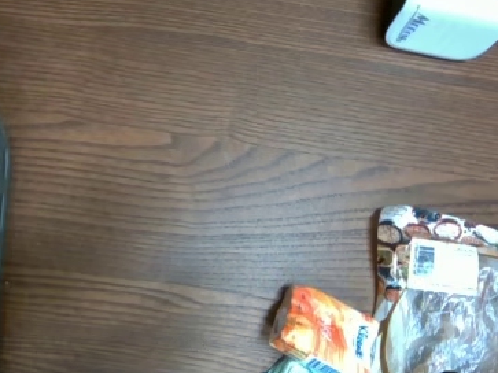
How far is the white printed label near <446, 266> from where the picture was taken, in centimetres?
Roughly 34.1 cm from the viewpoint.
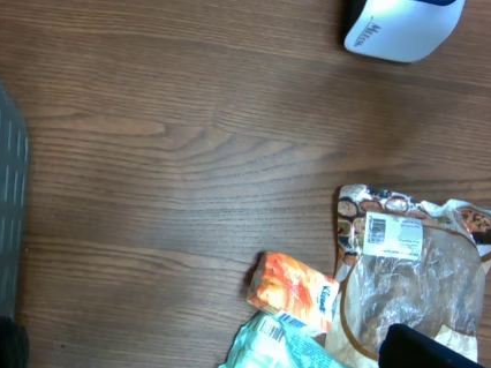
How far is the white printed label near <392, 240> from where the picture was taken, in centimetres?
Roughly 34.1 cm from the viewpoint.
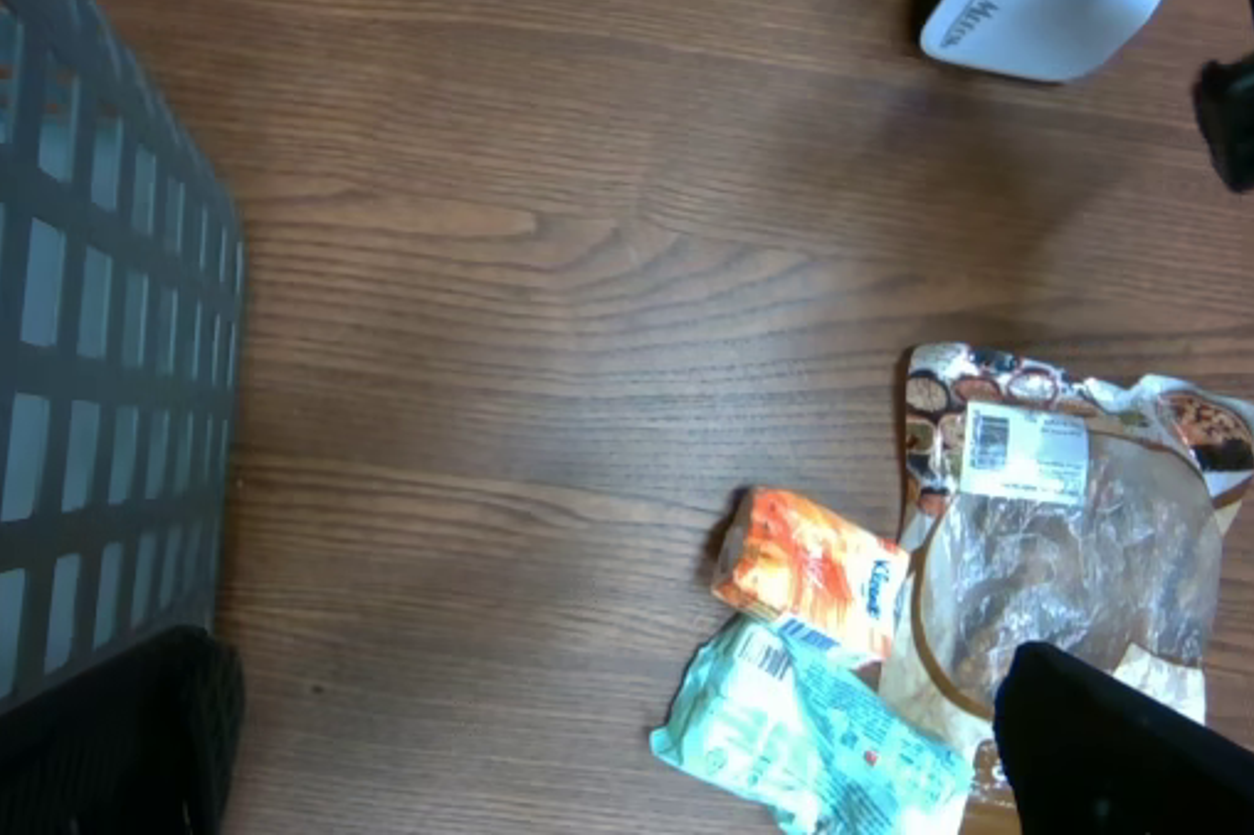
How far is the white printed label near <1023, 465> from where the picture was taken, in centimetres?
Roughly 34.1 cm from the viewpoint.
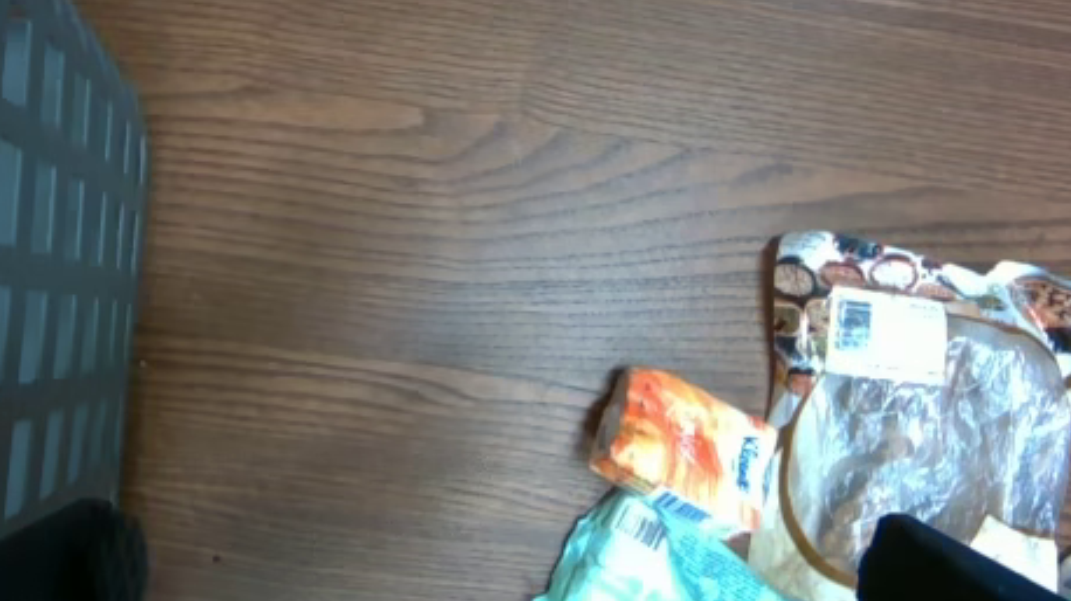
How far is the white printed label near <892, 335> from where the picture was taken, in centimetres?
Roughly 34.1 cm from the viewpoint.
